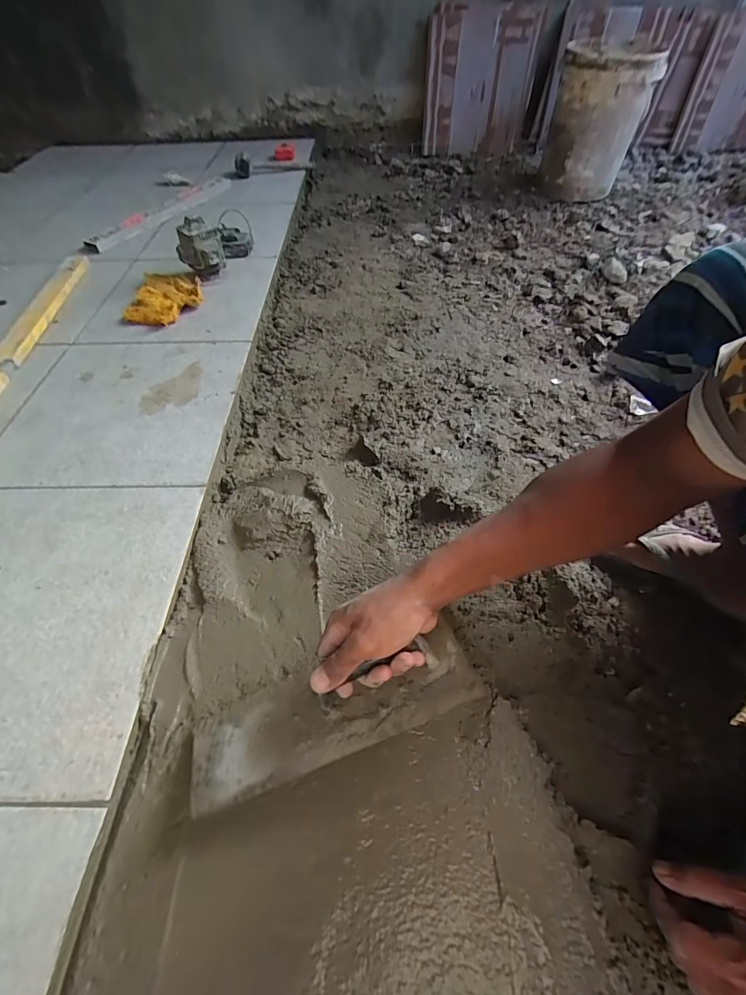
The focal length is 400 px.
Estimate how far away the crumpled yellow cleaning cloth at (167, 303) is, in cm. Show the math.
Endpoints: (131, 301), (202, 301)
Actual span ~ 17.4 cm
Span in pixels = 202 - 131 = 71 px
Distance = focal length * actual span / span in pixels = 400 * 17.4 / 71 = 98.0 cm
